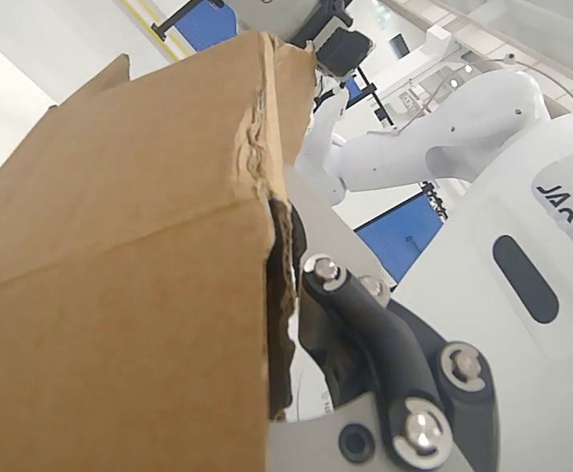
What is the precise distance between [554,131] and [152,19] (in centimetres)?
308.0

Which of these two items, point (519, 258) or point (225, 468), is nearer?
point (225, 468)

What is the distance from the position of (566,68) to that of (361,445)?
6.75 m

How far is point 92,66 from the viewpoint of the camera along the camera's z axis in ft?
6.01

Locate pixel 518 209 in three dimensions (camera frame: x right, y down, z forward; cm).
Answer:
(16.8, -1.8, 27.8)

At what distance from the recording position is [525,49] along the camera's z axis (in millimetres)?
5298

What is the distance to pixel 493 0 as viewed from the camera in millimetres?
5271

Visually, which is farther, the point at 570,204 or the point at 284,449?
the point at 570,204

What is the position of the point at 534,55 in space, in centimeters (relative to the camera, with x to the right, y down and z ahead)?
(366.9, -261.0, 524.7)

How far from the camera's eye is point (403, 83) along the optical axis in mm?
5728

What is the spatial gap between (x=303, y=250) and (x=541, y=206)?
0.793 feet

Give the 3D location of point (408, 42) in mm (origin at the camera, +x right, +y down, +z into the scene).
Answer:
(1994, -3101, 5821)

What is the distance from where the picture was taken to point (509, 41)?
5.44m

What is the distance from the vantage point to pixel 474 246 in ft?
1.04

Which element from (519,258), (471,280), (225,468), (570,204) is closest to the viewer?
(225,468)

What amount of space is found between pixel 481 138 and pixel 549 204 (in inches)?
6.54

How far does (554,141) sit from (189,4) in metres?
2.87

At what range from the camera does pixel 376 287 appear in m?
0.09

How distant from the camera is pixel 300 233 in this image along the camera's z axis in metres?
0.10

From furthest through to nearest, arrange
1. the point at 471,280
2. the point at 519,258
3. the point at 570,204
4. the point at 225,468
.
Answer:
the point at 471,280 → the point at 519,258 → the point at 570,204 → the point at 225,468

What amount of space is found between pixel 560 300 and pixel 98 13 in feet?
8.80

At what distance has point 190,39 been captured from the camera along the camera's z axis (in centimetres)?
272.0

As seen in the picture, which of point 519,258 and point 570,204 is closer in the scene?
point 570,204
